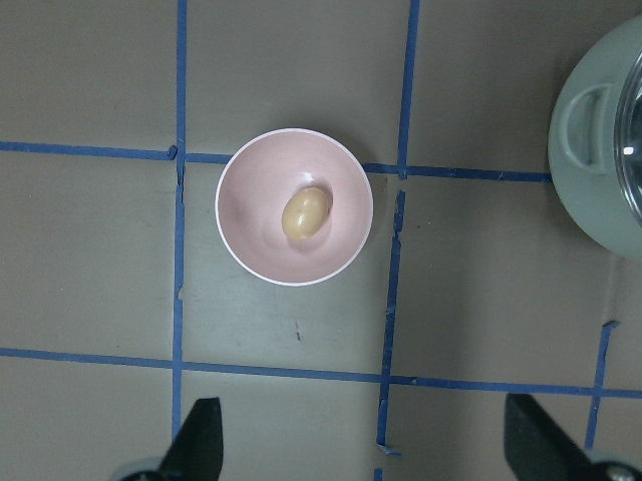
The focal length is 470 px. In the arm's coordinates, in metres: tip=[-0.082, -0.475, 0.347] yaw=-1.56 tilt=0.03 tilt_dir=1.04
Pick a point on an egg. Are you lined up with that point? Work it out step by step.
Egg: pixel (304, 215)
Spot straight below the gripper: (345, 262)
Error right in the picture ≈ -0.040 m
Error up in the picture ≈ 0.054 m
Picture right, in the arm's axes = (cos(yaw), sin(yaw)) = (cos(-1.56), sin(-1.56)) = (0.011, -1.000)
Picture up, in the arm's axes = (-sin(yaw), cos(yaw)) = (1.000, 0.011)
Move = error right × picture right + error up × picture up = -0.040 × (0.011, -1.000) + 0.054 × (1.000, 0.011) = (0.054, 0.041) m
Target = tip + move = (-0.082, -0.475) + (0.054, 0.041) = (-0.028, -0.434) m
Distance to move = √(0.054² + 0.041²) = 0.068 m
Lined up (within 0.02 m)? 0.068 ≥ 0.02, so no
